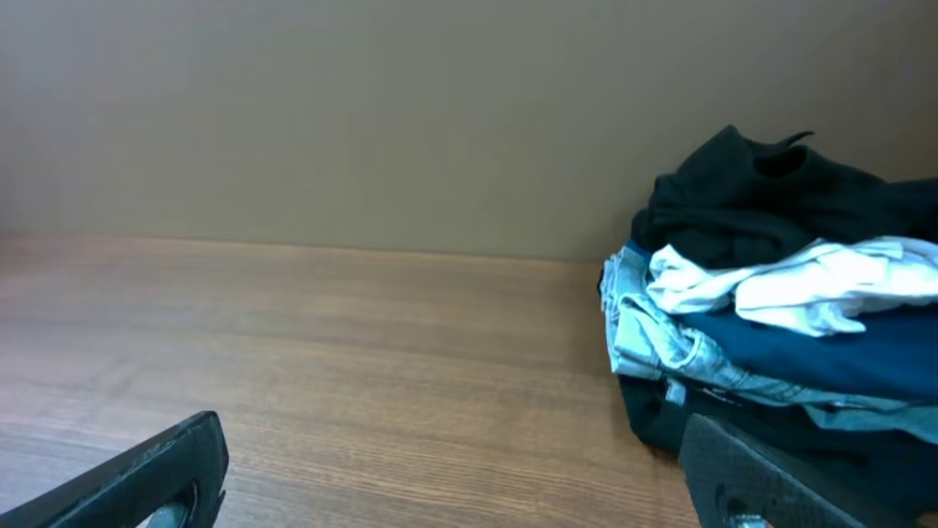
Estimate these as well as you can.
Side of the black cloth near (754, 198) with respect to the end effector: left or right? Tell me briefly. Right, judging by the image.
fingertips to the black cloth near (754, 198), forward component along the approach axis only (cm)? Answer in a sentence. It's 27.3 cm.
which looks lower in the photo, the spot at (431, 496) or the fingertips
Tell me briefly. The spot at (431, 496) is lower in the photo.
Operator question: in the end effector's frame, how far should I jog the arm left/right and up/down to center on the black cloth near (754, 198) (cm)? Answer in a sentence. You'd move 21.6 cm right and 3.3 cm down.
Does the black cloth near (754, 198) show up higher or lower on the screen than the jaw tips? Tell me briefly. The black cloth near (754, 198) is higher in the picture.
